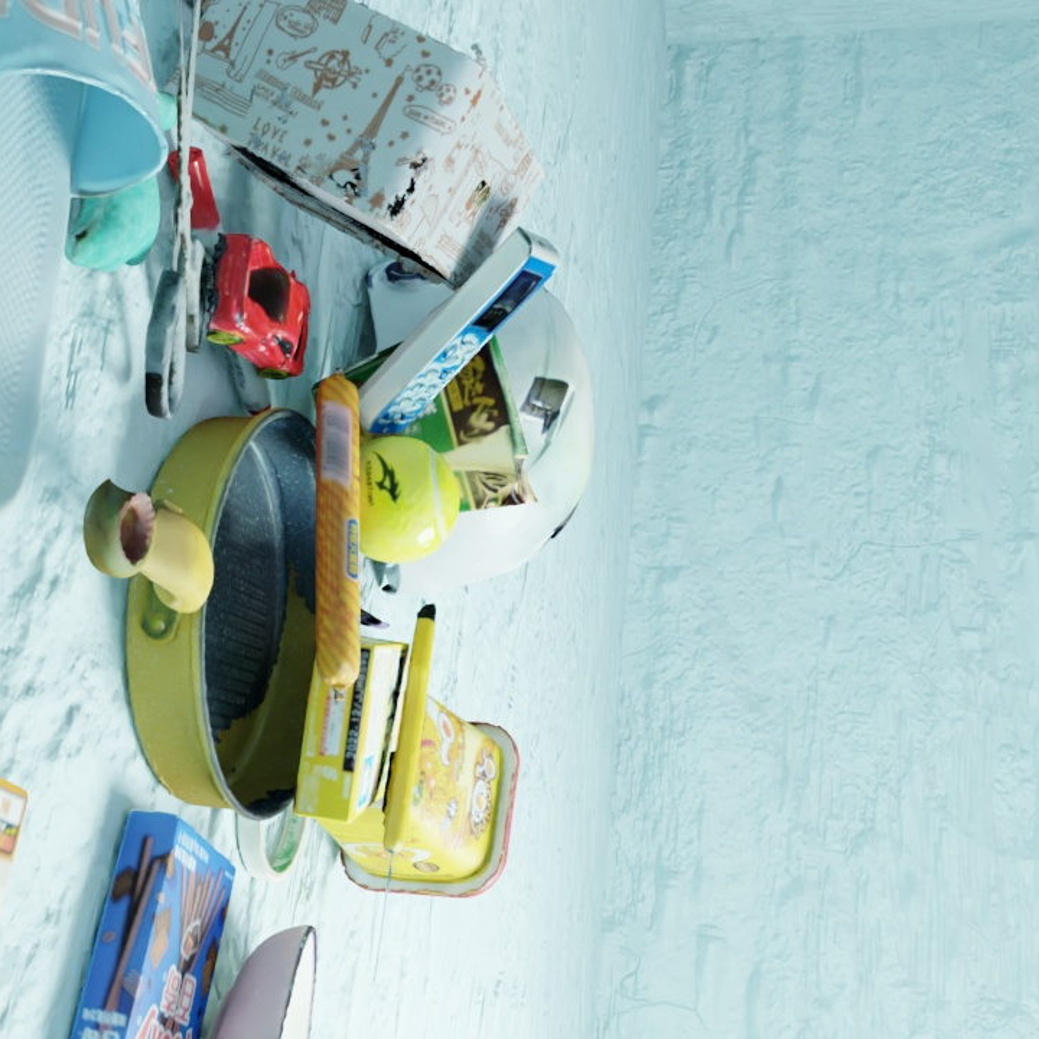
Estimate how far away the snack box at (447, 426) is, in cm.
74.9
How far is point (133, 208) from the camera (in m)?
0.50
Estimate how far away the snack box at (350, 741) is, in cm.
69.5
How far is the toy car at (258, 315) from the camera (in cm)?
62.3
